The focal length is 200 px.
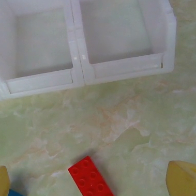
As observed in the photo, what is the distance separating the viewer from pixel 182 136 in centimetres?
27.7

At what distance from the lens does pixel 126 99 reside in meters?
0.30

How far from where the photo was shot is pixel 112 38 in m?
0.33

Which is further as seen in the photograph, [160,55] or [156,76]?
[156,76]

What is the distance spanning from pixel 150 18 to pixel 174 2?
8.0 cm

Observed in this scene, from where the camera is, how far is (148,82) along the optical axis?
0.998ft

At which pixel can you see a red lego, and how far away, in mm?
[92, 184], 247 mm

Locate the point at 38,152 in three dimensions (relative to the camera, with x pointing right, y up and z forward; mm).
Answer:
(-85, -77, 282)

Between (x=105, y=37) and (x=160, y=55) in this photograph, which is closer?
(x=160, y=55)

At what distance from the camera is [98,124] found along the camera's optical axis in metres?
0.29

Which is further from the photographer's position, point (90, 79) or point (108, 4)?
point (108, 4)

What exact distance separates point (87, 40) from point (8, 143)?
0.20 metres

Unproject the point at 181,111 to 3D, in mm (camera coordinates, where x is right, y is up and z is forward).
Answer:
(115, -19, 287)

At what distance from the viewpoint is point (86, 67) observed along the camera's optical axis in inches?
10.36

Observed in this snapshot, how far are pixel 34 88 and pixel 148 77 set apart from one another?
0.550 ft

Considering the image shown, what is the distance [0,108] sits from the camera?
30.7 centimetres

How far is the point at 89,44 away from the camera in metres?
0.33

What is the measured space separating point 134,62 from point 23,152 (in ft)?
0.66

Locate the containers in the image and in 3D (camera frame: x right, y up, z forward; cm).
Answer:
(77, 68), at (-2.7, 3.9, 26.3)
